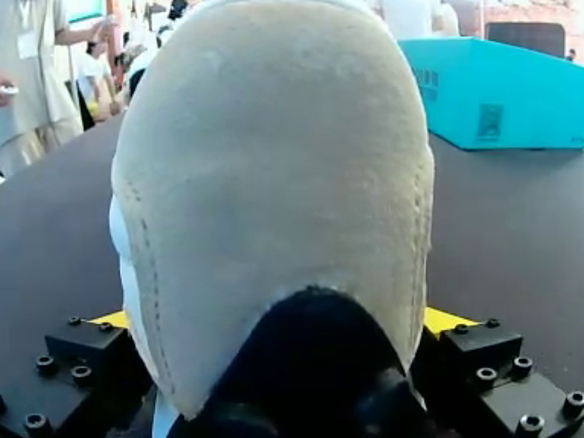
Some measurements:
How far is the spot at column 505, row 282 from me, looking through this camera (cm)? 14.8 centimetres from the camera.
From the camera's point of view, is the spot at column 377, row 393 or the spot at column 467, row 262 farther away? Probably the spot at column 467, row 262.
Which one's further back, the spot at column 513, row 2 or the spot at column 359, row 85? That would be the spot at column 513, row 2.
Estimate how far from the lens the spot at column 230, row 95 is. Give it in cm. Roughly 5.2 centimetres from the viewpoint.
